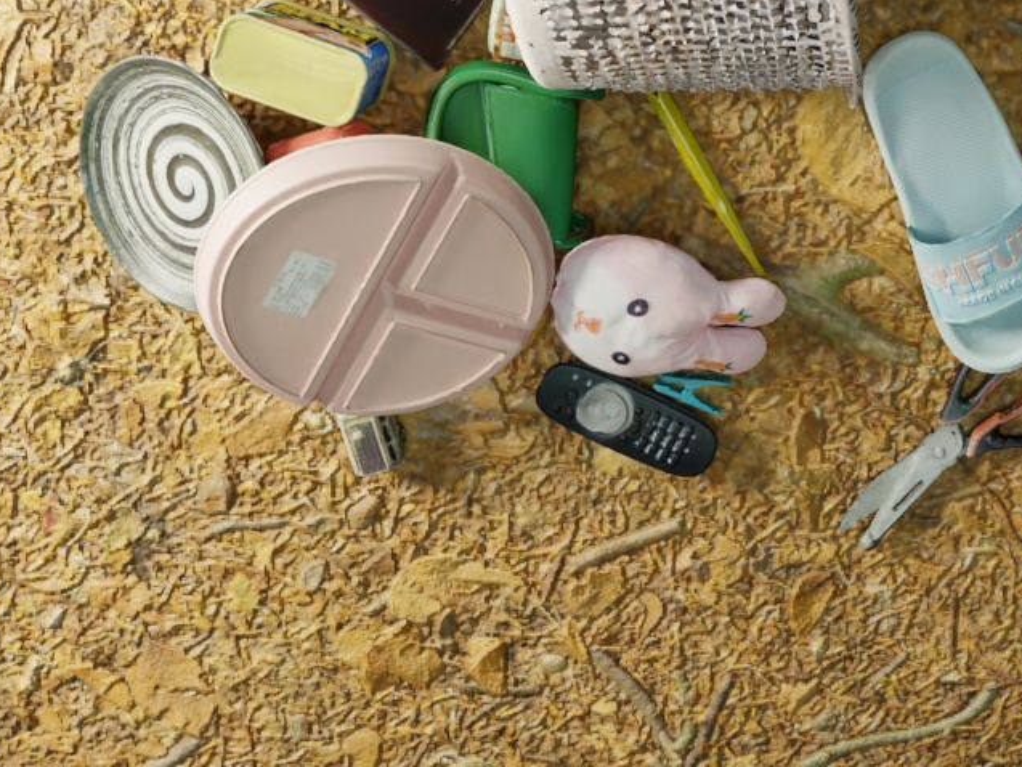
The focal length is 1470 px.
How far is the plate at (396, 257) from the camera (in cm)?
95.2
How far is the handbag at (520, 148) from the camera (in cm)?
99.4
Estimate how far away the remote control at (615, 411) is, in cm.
105.5
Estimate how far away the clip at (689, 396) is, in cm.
105.8
